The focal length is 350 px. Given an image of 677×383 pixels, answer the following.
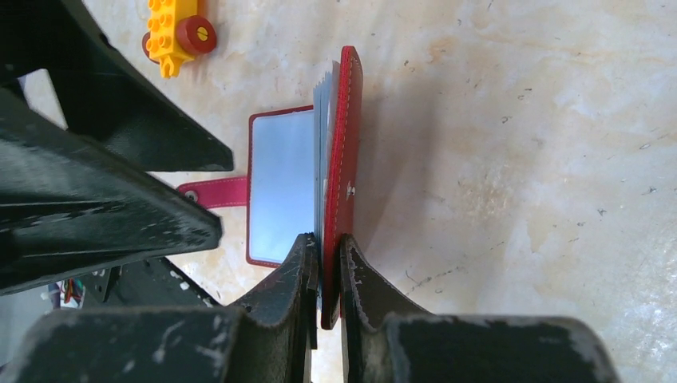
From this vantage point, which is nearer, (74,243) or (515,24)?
(74,243)

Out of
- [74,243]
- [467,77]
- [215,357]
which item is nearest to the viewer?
[215,357]

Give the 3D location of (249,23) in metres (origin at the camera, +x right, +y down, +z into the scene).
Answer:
(-0.065, -0.124, 0.251)

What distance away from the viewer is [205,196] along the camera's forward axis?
0.261 meters

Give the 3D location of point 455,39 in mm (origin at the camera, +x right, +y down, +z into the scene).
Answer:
(59, -77, 172)

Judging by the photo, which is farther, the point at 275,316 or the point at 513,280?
the point at 513,280

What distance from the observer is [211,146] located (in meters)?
0.182

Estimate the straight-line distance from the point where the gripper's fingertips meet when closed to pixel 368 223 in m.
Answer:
0.052

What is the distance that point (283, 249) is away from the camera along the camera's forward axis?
21.9 centimetres

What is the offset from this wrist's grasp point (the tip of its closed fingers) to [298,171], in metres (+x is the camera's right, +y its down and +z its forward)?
(-0.021, -0.034, 0.065)

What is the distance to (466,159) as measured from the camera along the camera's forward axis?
0.169 metres

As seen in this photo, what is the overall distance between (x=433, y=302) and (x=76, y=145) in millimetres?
163

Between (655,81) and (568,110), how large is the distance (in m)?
0.029

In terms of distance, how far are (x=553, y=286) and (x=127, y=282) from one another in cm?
35.1

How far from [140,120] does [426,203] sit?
0.490 ft

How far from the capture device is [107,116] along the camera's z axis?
0.545 feet

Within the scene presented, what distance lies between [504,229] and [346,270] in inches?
3.73

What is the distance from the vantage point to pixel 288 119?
21.9cm

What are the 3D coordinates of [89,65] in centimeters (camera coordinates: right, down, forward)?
(-11.2, -5.7, 15.3)

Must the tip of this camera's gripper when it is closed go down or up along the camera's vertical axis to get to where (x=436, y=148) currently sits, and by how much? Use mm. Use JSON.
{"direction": "up", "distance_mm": 44}

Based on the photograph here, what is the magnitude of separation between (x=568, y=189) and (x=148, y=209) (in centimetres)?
16.6

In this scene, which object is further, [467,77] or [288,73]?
[288,73]

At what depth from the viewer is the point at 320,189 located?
13.0cm

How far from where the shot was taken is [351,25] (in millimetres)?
205

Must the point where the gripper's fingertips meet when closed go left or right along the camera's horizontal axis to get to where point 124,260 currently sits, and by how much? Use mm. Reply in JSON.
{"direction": "left", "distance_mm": 76}

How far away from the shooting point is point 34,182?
4.03 inches

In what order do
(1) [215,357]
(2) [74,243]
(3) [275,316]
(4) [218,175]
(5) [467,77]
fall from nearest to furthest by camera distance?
(1) [215,357] → (3) [275,316] → (2) [74,243] → (5) [467,77] → (4) [218,175]
